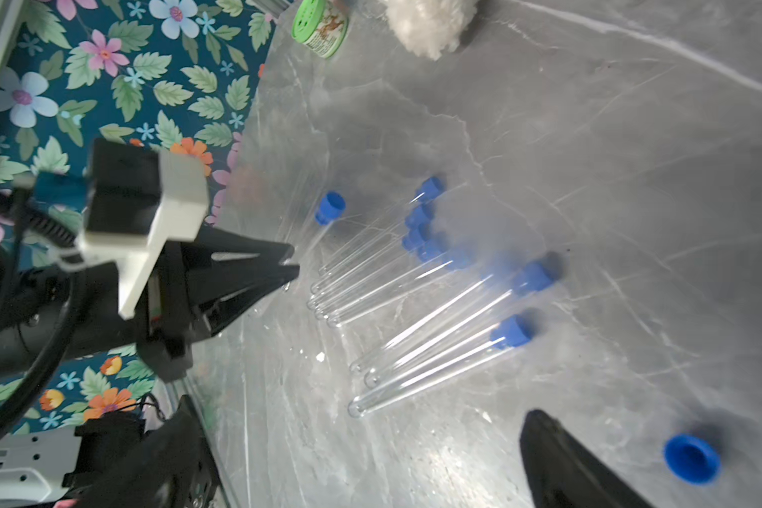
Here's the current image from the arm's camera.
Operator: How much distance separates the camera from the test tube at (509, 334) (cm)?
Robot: 19.4 cm.
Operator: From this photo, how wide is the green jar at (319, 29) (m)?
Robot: 0.072 m.
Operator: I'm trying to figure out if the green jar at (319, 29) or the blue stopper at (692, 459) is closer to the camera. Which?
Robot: The blue stopper.
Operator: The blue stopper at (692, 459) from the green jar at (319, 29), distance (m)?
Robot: 0.496 m.
